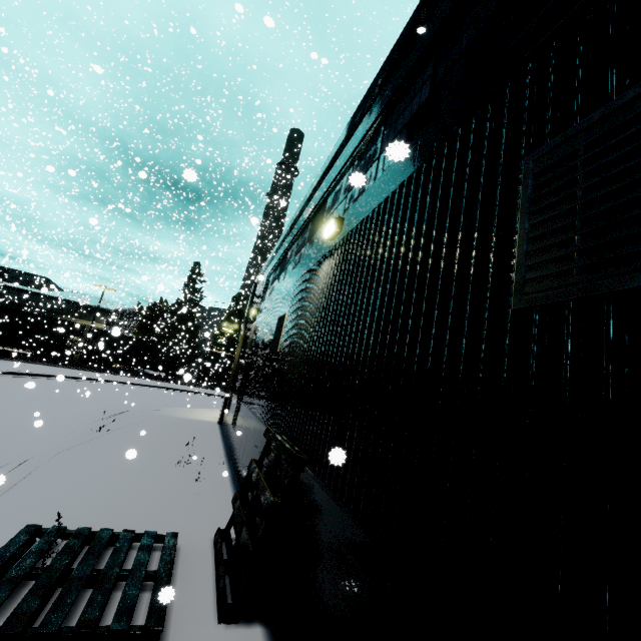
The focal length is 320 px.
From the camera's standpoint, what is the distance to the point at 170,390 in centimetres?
3083

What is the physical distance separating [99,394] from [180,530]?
18.3 metres

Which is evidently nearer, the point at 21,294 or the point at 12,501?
the point at 12,501

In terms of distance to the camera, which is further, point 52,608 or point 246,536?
point 246,536

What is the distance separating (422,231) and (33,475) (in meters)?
8.37

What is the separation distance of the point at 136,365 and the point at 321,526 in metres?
43.1

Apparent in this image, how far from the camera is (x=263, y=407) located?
7.70 metres

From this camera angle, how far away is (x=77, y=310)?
44.0 meters

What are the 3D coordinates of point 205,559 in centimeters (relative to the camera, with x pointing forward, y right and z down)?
(472, -169, 352)

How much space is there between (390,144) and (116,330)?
23.8 feet

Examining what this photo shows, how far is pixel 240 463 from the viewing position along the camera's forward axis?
8633mm

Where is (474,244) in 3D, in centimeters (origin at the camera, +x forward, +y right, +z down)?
(229, 110, -54)

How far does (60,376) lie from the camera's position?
6.40 m

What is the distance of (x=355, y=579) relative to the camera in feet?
8.51

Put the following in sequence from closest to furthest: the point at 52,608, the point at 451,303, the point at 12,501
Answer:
1. the point at 451,303
2. the point at 52,608
3. the point at 12,501

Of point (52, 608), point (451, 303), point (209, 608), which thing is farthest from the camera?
point (209, 608)

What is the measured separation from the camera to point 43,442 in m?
9.14

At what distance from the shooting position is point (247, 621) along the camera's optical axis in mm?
3707

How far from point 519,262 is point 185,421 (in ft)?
53.2

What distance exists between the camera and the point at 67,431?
10695 millimetres

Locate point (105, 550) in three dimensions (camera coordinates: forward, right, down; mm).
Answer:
(4469, -2995, 3205)

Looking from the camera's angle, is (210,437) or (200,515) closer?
(200,515)

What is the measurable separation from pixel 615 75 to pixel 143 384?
33228 millimetres
